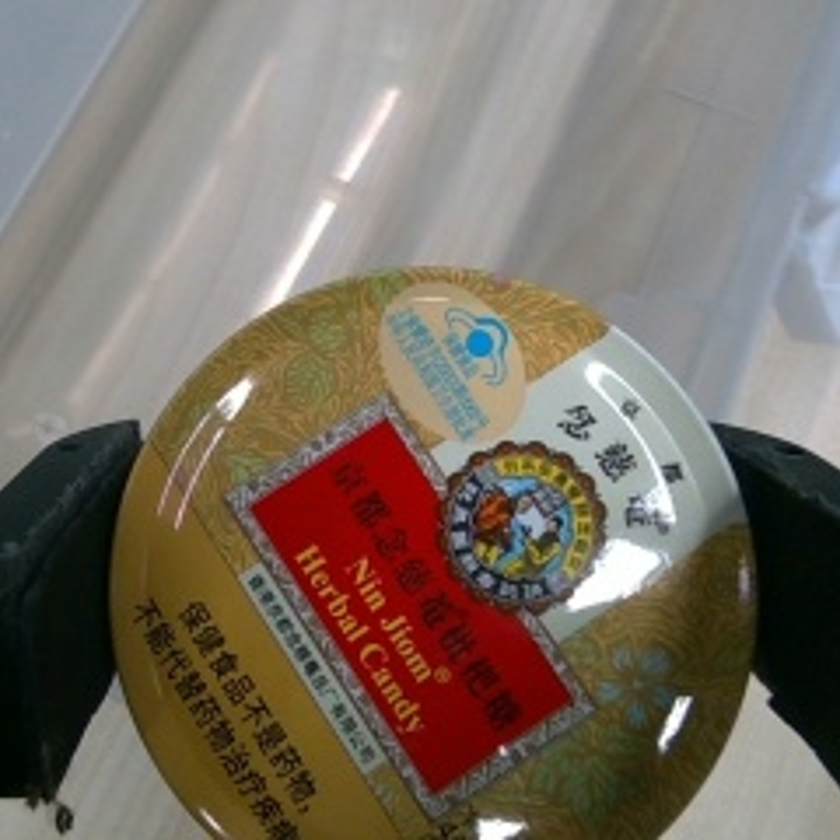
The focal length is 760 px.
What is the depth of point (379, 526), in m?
0.08
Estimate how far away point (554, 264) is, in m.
0.24
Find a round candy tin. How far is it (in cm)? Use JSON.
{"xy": [435, 603], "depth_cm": 7.7}
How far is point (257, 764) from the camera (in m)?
0.08
